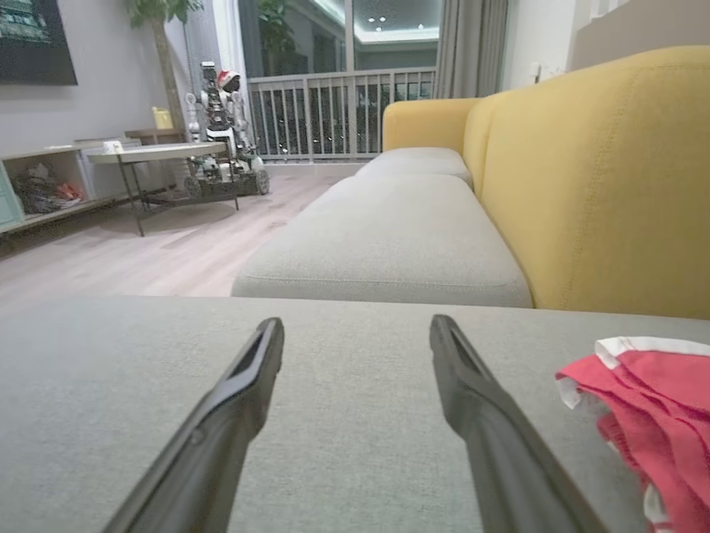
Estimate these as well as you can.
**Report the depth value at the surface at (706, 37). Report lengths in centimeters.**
68.7 centimeters.

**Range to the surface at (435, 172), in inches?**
59.5 inches.

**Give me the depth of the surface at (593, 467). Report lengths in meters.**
0.239 meters.

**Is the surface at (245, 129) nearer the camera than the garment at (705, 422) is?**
No.

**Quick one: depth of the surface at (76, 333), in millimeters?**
431 millimeters.

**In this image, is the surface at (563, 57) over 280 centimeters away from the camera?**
No.

